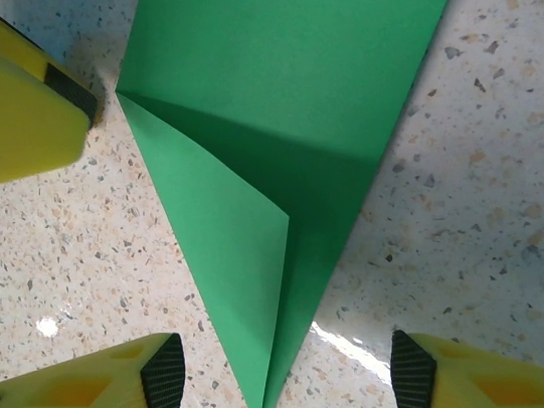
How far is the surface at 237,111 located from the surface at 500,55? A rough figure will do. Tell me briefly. Roughly 3 inches in a straight line.
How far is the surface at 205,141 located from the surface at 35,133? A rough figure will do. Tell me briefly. Roughly 2 inches in a straight line.
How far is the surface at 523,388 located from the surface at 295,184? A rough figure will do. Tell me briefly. Roughly 3 inches in a straight line.
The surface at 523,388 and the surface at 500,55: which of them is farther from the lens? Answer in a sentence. The surface at 500,55 lies farther out.
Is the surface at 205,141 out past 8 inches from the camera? Nope.
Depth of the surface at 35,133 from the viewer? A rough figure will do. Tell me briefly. 4 inches.
